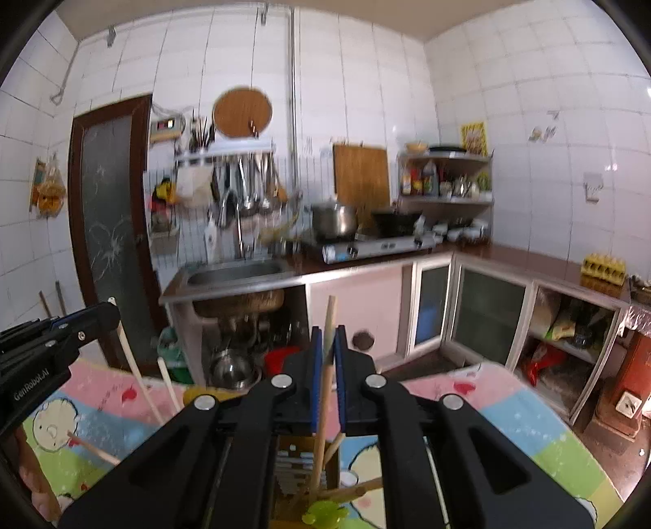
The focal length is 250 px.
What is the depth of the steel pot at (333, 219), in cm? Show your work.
Physical size: about 23.1 cm
Edge pixels: (312, 221), (356, 216)
Size in the image = sqrt((356 - 312)^2 + (221 - 216)^2) = 44 px
Distance from the camera = focal length * physical size / size in the image = 250 * 23.1 / 44 = 131.2 cm
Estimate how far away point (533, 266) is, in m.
1.00
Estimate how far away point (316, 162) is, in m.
1.52
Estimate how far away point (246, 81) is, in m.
1.22
